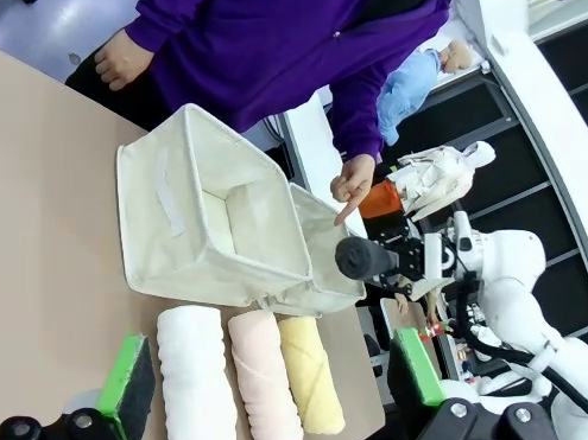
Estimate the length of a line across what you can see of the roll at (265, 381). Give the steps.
Physical size ~ 7.0 cm
Edges: (240, 388), (286, 377)
Size in the image = sqrt((286 - 240)**2 + (388 - 377)**2) = 47 px
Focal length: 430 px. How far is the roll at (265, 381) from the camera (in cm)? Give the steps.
Depth = focal length * physical size / size in the image = 430 * 7.0 / 47 = 64.0 cm
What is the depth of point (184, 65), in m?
0.698
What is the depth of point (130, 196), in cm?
55.0
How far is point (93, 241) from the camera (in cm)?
48.9
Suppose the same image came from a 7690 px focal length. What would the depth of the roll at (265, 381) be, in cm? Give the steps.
Depth = focal length * physical size / size in the image = 7690 * 7.0 / 47 = 1145.3 cm
